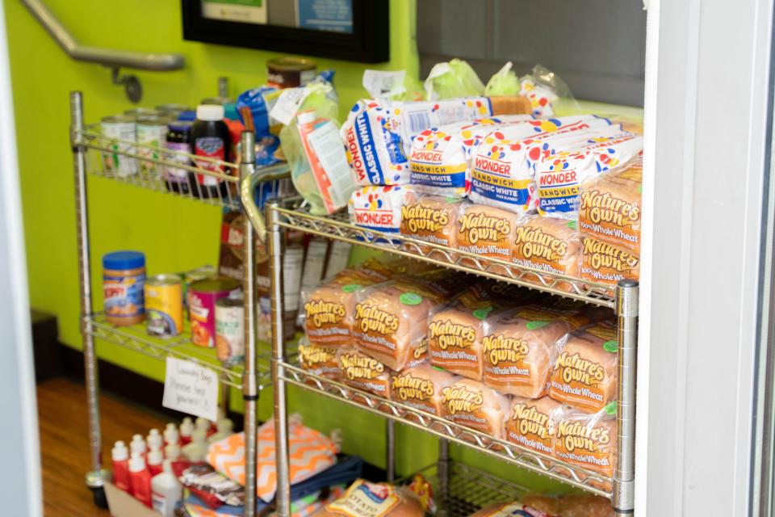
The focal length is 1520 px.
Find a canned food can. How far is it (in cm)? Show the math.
Position in the image: (207, 307)
Edge pixels: (194, 344), (218, 277)
Apparent span = √((218 − 194)² + (344 − 277)²) = 71 px
Physical span ≈ 12.8 cm
Depth = focal length × physical span / apparent span = 1520 × 12.8 / 71 = 274.0 cm
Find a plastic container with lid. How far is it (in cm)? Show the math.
Position in the image: (123, 287)
Edge pixels: (123, 251), (124, 324)
Apparent span = √((124 − 123)² + (324 − 251)²) = 73 px
Physical span ≈ 13.5 cm
Depth = focal length × physical span / apparent span = 1520 × 13.5 / 73 = 281.1 cm
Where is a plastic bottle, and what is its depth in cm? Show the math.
Position in the image: (211, 148)
Edge pixels: (210, 104), (211, 197)
Apparent span = √((211 − 210)² + (197 − 104)²) = 93 px
Physical span ≈ 15.9 cm
Depth = focal length × physical span / apparent span = 1520 × 15.9 / 93 = 259.9 cm
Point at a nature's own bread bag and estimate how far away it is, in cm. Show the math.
Position in the image: (587, 367)
Edge pixels: (574, 406), (601, 321)
Apparent span = √((601 − 574)² + (406 − 321)²) = 89 px
Physical span ≈ 12.1 cm
Depth = focal length × physical span / apparent span = 1520 × 12.1 / 89 = 206.7 cm
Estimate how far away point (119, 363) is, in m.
3.55
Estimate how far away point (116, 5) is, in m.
3.21
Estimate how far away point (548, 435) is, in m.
2.08
